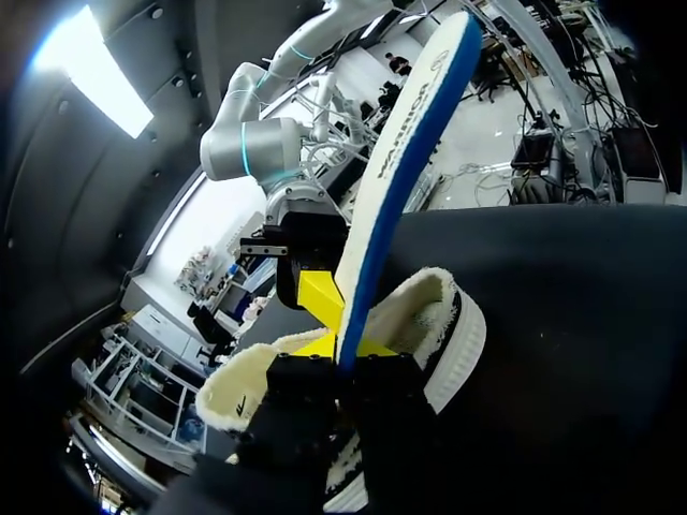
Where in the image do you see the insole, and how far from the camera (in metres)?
(413, 149), 0.058 metres

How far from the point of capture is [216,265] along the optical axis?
160.83 inches

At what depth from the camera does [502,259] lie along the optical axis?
157mm

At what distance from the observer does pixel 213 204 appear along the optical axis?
3927 millimetres

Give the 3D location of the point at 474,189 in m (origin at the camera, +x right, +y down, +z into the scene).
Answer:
(0.958, -0.468, 1.442)

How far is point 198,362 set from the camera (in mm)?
2978

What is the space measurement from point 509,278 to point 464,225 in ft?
0.301

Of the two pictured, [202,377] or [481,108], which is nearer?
[481,108]

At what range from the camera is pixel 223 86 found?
109.02 inches

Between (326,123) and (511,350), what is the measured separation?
1.446 metres

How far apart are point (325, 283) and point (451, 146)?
2656 mm

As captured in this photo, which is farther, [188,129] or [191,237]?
[191,237]

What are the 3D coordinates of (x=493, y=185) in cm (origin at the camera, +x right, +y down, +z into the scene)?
(103.7, -47.4, 130.1)

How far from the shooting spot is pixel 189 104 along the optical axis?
2.475 meters

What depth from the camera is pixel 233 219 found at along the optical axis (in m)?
4.127

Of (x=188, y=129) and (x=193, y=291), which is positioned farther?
(x=193, y=291)

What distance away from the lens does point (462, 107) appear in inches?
106.08

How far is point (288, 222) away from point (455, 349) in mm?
175
